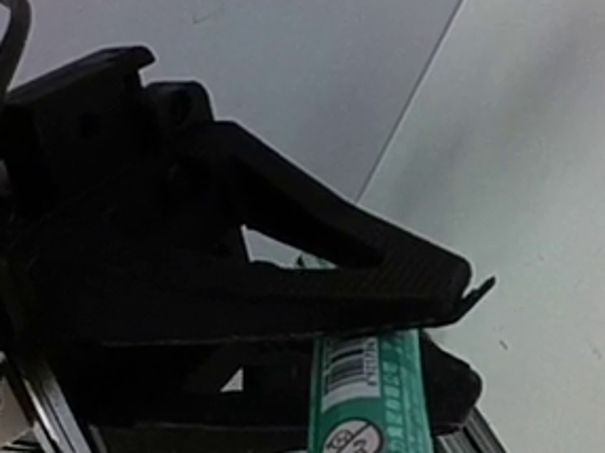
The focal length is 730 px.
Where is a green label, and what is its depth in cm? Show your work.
Position in the image: (367, 428)
Endpoints: (312, 417), (426, 417)
Size in the image = 426 − 312 = 114 px
Physical size ≈ 1.7 cm
Distance = focal length × physical size / size in the image = 730 × 1.7 / 114 = 10.9 cm
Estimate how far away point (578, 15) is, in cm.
54.7
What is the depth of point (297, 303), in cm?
12.1
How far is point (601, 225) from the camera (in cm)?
48.8
